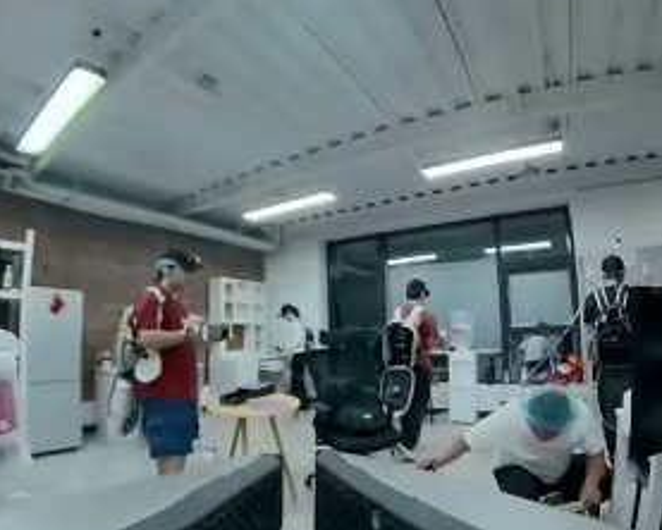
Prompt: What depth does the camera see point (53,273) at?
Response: about 10.8 ft

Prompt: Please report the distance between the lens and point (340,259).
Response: about 19.1 ft

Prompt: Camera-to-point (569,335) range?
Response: about 13.2 ft

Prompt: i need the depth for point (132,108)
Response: about 8.4 ft

